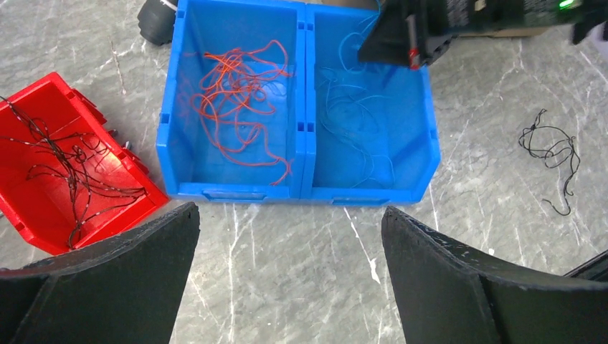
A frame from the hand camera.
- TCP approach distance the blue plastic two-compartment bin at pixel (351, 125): 27 centimetres
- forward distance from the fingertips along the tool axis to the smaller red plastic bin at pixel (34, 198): 11 centimetres
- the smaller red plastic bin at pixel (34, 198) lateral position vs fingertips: 30 centimetres to the left
